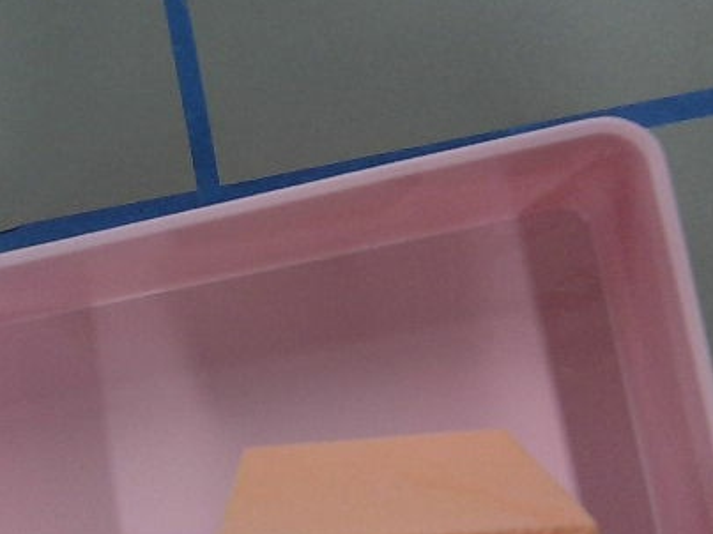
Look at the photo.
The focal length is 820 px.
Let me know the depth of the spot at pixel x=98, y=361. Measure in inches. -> Looking through the camera, the spot at pixel x=98, y=361 is about 13.0 inches away.
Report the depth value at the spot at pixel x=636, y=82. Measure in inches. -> In camera coordinates, the spot at pixel x=636, y=82 has a depth of 12.1 inches.
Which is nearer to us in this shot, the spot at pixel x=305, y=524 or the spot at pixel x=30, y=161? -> Weighing the spot at pixel x=305, y=524 against the spot at pixel x=30, y=161 for camera distance, the nearer is the spot at pixel x=305, y=524.
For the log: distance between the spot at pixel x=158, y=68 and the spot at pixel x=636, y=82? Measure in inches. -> Straight-line distance, the spot at pixel x=158, y=68 to the spot at pixel x=636, y=82: 7.5 inches.
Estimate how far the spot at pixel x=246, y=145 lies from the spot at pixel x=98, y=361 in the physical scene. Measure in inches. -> In the real scene, the spot at pixel x=98, y=361 and the spot at pixel x=246, y=145 are separated by 4.2 inches, point to point.
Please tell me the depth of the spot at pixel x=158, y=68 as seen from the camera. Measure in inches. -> From the viewpoint of this photo, the spot at pixel x=158, y=68 is 13.4 inches away.
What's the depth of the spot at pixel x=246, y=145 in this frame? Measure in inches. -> The distance between the lens and the spot at pixel x=246, y=145 is 13.1 inches.
